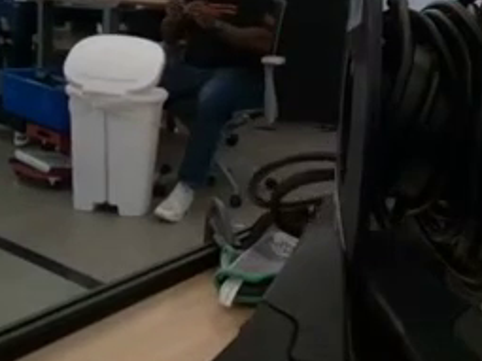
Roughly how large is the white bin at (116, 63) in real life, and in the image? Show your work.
Actual span ≈ 83.3 cm
Edge pixels: (112, 34), (124, 213)
Span in pixels = √((124 − 112)² + (213 − 34)²) = 179 px
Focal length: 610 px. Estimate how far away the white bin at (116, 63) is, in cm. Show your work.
Distance from the camera = focal length × actual span ÷ span in pixels = 610 × 83.3 ÷ 179 = 283.9 cm
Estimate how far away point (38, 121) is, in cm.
318.0
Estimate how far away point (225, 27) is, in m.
3.05
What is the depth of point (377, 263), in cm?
8.9
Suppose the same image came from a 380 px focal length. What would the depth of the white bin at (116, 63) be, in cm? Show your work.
Distance from the camera = focal length × actual span ÷ span in pixels = 380 × 83.3 ÷ 179 = 176.8 cm
